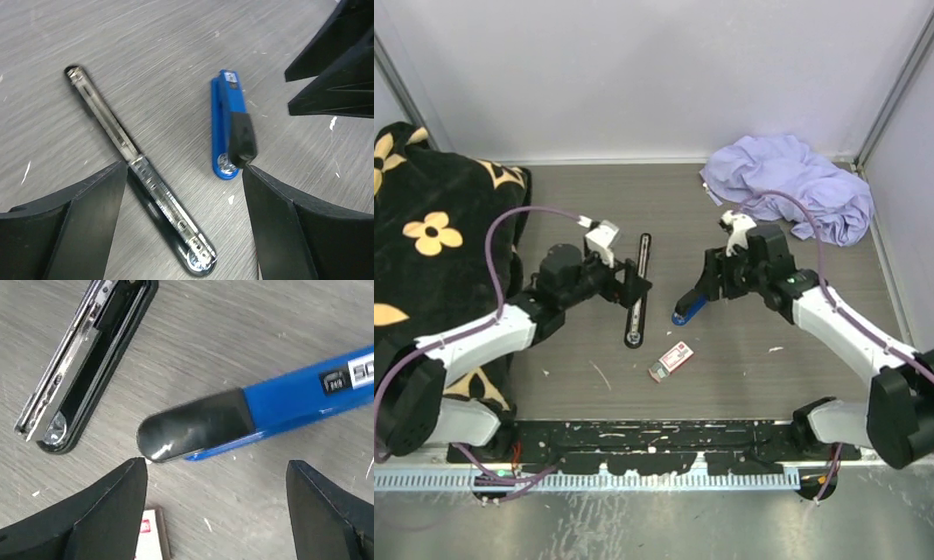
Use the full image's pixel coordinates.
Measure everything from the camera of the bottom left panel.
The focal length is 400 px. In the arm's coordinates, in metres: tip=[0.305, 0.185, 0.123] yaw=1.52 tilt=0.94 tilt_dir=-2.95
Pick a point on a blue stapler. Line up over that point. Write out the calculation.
Blue stapler: at (295, 400)
Spot straight below the gripper: (272, 451)
Offset right in the picture ≈ 0.021 m
Offset up in the picture ≈ 0.030 m
Picture right, in the arm's axes = (cos(yaw), sin(yaw)) = (cos(1.52), sin(1.52)) = (0.051, 0.999)
Picture up, in the arm's axes = (-sin(yaw), cos(yaw)) = (-0.999, 0.051)
Move = offset right × picture right + offset up × picture up = 0.021 × (0.051, 0.999) + 0.030 × (-0.999, 0.051) = (-0.029, 0.023) m
Goal = tip + move = (0.305, 0.185) + (-0.029, 0.023) = (0.276, 0.208) m
Distance to move = √((-0.029)² + 0.023²) = 0.037 m
Lined up already (within 0.02 m)? 0.037 ≥ 0.02, so no
